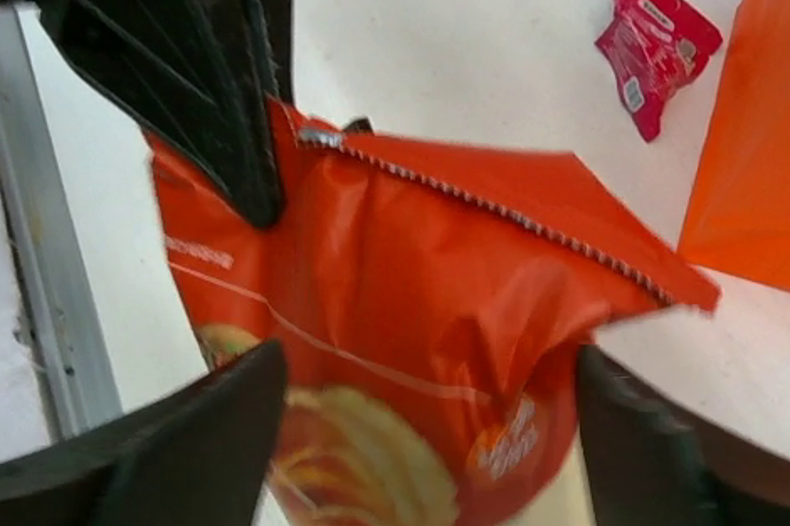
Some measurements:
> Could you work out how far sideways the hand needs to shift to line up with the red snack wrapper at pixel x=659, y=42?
13.8 centimetres to the right
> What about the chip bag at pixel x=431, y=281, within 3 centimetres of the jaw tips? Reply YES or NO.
YES
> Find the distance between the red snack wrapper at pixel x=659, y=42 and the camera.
around 43.1 centimetres
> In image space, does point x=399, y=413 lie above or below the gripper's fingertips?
below
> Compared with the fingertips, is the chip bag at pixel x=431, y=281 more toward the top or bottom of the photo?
top
